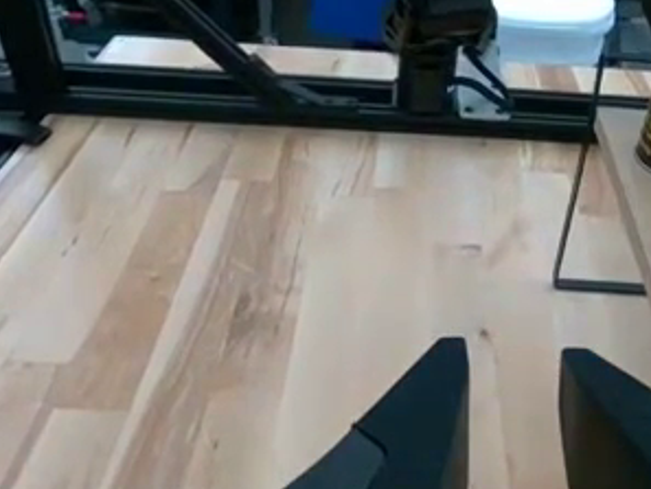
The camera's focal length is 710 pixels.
Say the depth of the spot at pixel (x=250, y=479). Measure in inches. Leave out the unit.
Answer:
15.9
is the spot at pixel (x=426, y=411) nearer to camera compared to the spot at pixel (x=461, y=334)
Answer:
yes
Measure the straight-line distance from the spot at pixel (x=27, y=237) to the spot at pixel (x=178, y=91). Measure in inches. Leave out the unit.
Answer:
9.2
Would you say the spot at pixel (x=178, y=91) is behind the spot at pixel (x=27, y=237), depth-wise, from the camera's view?
Answer:
yes
